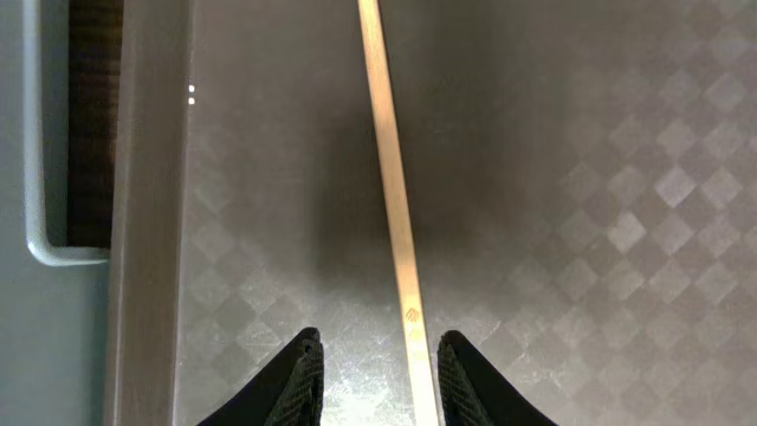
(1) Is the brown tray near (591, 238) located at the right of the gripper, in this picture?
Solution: yes
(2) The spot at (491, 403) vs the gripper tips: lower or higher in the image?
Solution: lower
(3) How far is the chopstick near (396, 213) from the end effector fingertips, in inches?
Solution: 2.2 inches
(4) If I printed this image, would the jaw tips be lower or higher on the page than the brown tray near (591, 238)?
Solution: lower
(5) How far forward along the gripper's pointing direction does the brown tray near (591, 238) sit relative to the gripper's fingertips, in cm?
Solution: 5.1 centimetres
